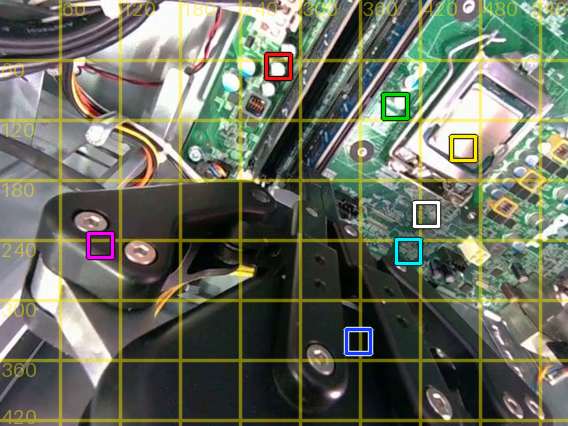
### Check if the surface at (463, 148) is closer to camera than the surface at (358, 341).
no

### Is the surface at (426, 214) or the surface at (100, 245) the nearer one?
surface at (100, 245)

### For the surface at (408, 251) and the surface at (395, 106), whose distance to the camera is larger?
surface at (408, 251)

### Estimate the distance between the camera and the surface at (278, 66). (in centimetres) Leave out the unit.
14.7

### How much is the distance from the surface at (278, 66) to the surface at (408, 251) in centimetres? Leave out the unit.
13.2

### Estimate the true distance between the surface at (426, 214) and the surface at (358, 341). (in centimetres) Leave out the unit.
13.3

